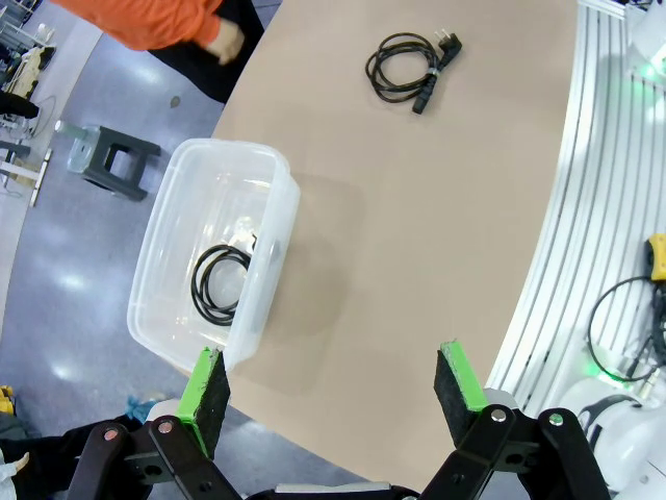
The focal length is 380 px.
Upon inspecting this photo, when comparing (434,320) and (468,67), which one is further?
(468,67)

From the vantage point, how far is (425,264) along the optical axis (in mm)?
524

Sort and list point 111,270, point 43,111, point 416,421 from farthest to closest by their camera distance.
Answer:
point 43,111 > point 111,270 > point 416,421

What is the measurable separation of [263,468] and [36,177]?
2.809 m

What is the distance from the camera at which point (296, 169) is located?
0.613 metres

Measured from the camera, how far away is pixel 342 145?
1.941 ft

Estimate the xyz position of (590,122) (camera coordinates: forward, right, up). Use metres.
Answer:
(0.590, 0.514, 0.268)

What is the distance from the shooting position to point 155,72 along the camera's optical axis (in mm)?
2104

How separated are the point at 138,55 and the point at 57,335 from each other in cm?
207.0

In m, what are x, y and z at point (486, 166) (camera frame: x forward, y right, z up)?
(0.514, 0.228, 0.135)

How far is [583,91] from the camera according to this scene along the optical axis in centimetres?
60.0

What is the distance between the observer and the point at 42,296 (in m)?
2.220

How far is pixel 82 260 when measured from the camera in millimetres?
2073

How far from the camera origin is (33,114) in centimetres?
261.2

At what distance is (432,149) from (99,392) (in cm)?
227.7

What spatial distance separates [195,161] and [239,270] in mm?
193

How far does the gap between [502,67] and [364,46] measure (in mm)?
246

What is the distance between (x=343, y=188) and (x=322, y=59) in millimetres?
264

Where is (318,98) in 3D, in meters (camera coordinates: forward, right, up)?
(0.621, -0.022, 0.278)

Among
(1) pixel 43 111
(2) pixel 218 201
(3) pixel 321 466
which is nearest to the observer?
(2) pixel 218 201

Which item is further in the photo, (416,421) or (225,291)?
(225,291)

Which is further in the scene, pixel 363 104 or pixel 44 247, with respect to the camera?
pixel 44 247

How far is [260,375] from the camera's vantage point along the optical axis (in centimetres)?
57.9
